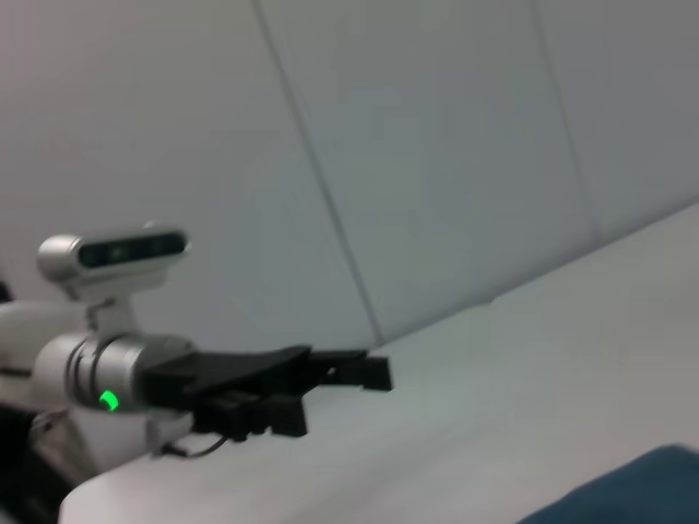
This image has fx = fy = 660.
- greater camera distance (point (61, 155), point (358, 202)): point (358, 202)
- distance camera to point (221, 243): 84cm
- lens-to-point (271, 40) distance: 83cm
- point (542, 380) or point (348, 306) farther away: point (348, 306)
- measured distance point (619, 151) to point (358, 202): 42cm
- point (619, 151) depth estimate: 101cm
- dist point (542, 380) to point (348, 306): 33cm
